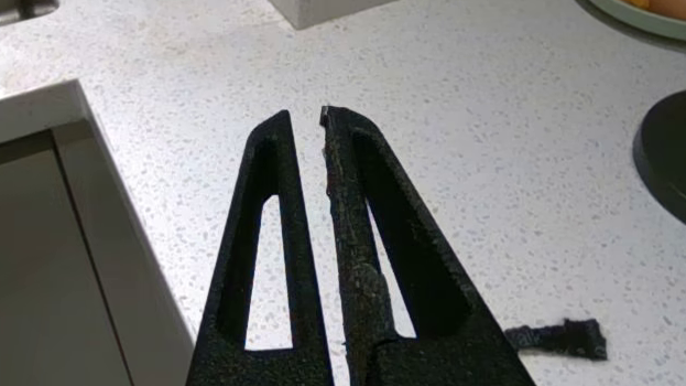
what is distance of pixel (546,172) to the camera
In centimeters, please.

Approx. 44.9 centimeters.

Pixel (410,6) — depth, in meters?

Approx. 0.580 meters.

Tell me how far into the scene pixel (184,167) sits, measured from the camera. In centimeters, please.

Approx. 44.2 centimeters.

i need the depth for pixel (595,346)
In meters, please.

Approx. 0.367 meters.

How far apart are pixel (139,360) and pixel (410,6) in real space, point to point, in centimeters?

Approx. 50.2 centimeters.

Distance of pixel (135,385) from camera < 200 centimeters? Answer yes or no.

Yes.

